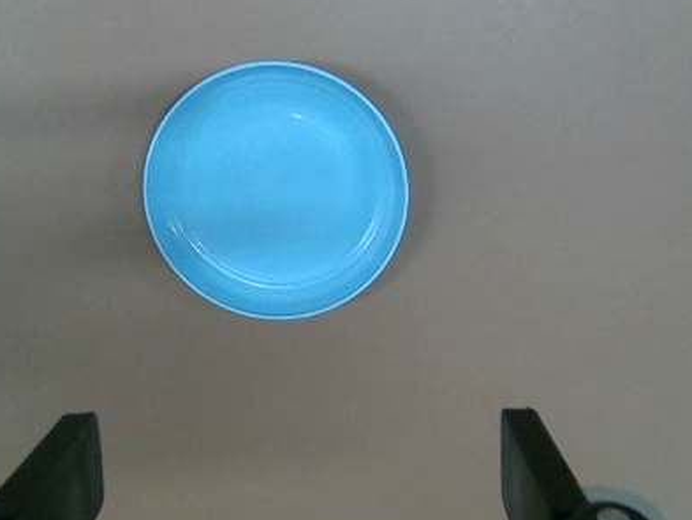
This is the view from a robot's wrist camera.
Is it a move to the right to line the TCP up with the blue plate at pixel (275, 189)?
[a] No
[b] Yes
a

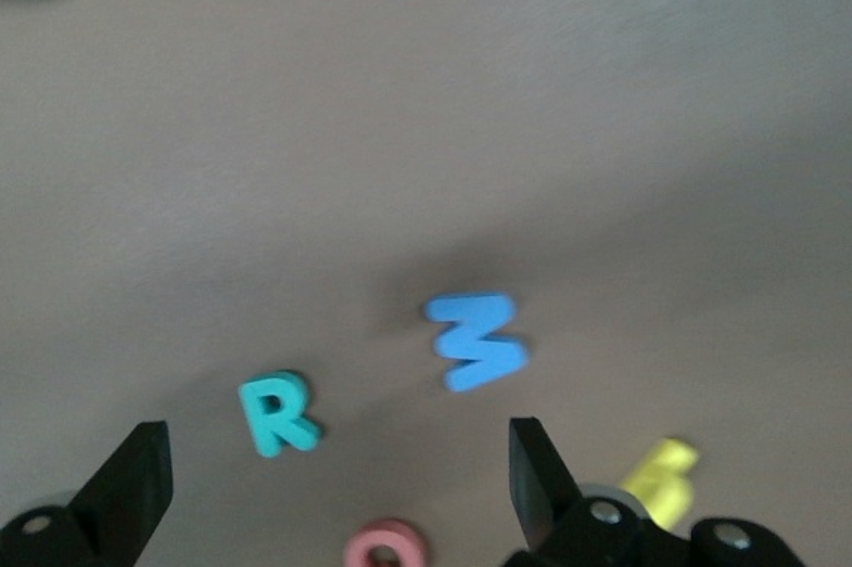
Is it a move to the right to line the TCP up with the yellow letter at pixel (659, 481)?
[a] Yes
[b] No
a

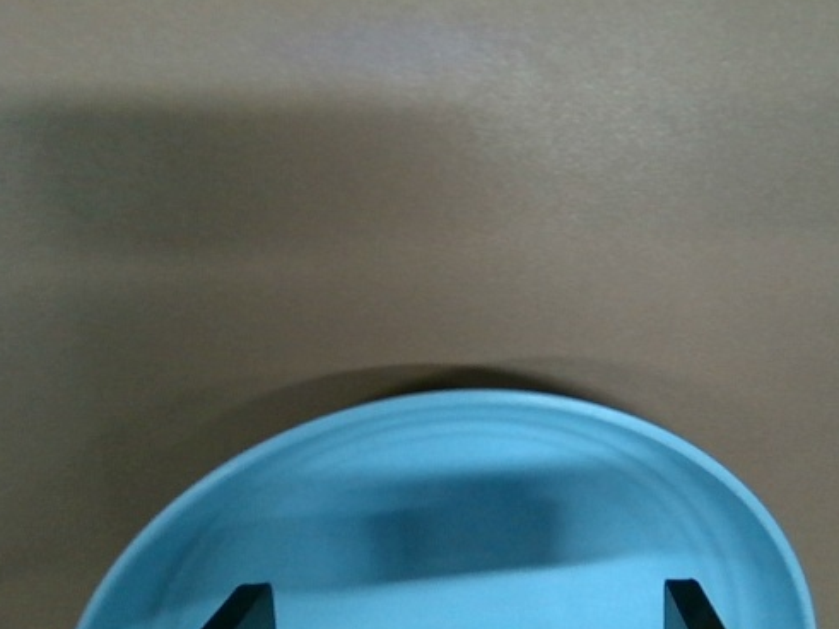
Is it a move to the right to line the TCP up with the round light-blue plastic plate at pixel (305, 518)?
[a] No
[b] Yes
a

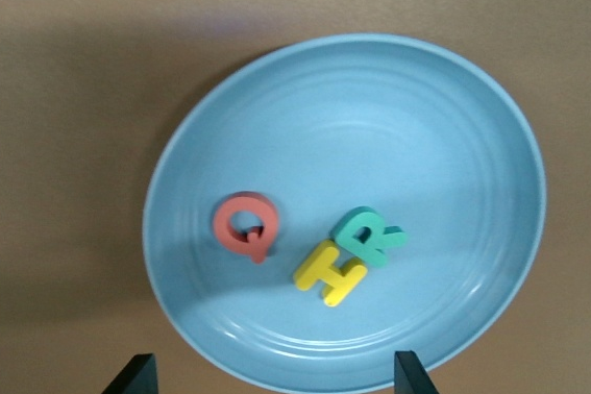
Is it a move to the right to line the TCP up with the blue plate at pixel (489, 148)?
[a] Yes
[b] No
a

